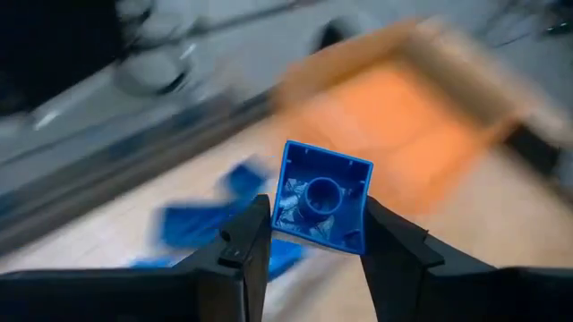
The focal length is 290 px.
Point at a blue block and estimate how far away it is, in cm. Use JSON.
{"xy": [325, 177], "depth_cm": 10.0}
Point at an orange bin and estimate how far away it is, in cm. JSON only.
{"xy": [380, 102], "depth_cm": 37.2}
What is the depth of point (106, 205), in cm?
23.4
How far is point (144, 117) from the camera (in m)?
1.192
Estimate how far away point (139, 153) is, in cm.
24.3
